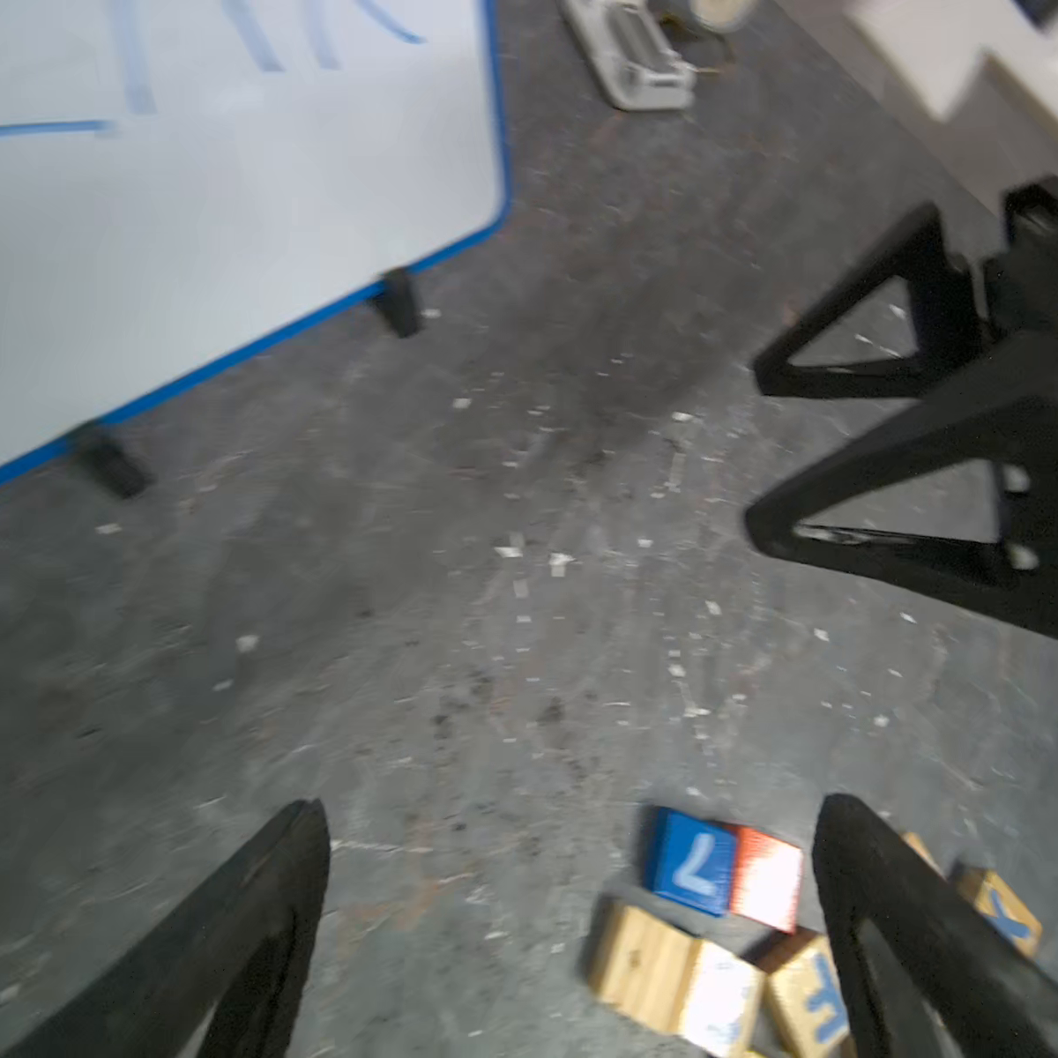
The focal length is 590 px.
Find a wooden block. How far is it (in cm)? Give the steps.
Pixel: (641, 964)
Endpoints: (596, 953), (684, 982)
Apparent size = √((684 - 596)² + (982 - 953)²) = 93 px
Physical size ≈ 3.4 cm
Distance from the camera = focal length × physical size / apparent size = 590 × 3.4 / 93 = 21.6 cm
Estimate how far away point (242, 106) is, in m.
0.21
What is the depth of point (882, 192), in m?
0.47
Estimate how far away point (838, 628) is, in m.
0.31
